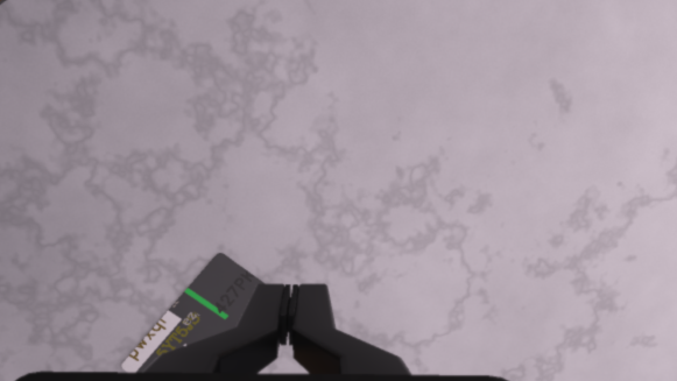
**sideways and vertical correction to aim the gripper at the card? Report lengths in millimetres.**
Approximately 58 mm to the left and 59 mm down.

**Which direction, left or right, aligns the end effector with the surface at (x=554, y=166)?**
That's right.

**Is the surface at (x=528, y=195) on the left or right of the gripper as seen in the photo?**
Right for the surface at (x=528, y=195).

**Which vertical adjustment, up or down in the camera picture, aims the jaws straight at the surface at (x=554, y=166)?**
It has to go up to point at the surface at (x=554, y=166).

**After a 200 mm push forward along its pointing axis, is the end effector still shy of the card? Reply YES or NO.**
NO.

